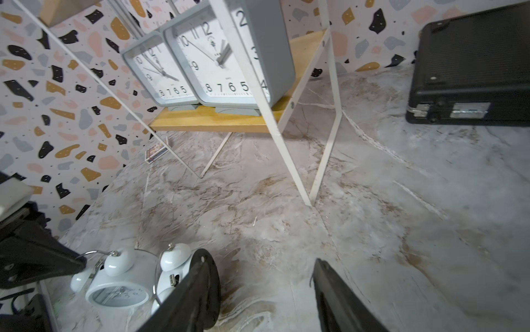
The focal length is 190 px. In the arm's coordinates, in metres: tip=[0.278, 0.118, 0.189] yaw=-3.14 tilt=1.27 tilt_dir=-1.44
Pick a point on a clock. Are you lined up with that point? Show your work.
Clock: at (148, 57)
Where the gripper would land if lowered vertically: (321, 321)
Gap right in the picture ≈ -0.155 m
Gap up in the picture ≈ 0.270 m
Picture right, in the arm's axes = (cos(yaw), sin(yaw)) = (cos(-3.14), sin(-3.14)) = (-1.000, -0.002)
Picture up, in the arm's axes = (-sin(yaw), cos(yaw)) = (0.002, -1.000)
Move = gap right × picture right + gap up × picture up = -0.155 × (-1.000, -0.002) + 0.270 × (0.002, -1.000) = (0.156, -0.270) m
New position = tip + move = (0.278, 0.118) + (0.156, -0.270) = (0.434, -0.152) m
Length of the move = √(0.156² + (-0.270)²) = 0.312 m
Lined up (within 0.02 m)? 0.312 ≥ 0.02, so no
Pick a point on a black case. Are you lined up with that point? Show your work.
Black case: at (470, 87)
Where the gripper would land if lowered vertically: (321, 321)
Gap right in the picture ≈ 0.248 m
Gap up in the picture ≈ 0.208 m
Picture right, in the arm's axes = (cos(yaw), sin(yaw)) = (cos(-3.14), sin(-3.14)) = (-1.000, -0.002)
Picture up, in the arm's axes = (-sin(yaw), cos(yaw)) = (0.002, -1.000)
Move = gap right × picture right + gap up × picture up = 0.248 × (-1.000, -0.002) + 0.208 × (0.002, -1.000) = (-0.248, -0.208) m
New position = tip + move = (0.278, 0.118) + (-0.248, -0.208) = (0.030, -0.090) m
Length of the move = √((-0.248)² + (-0.208)²) = 0.324 m
Lined up (within 0.02 m)? 0.324 ≥ 0.02, so no
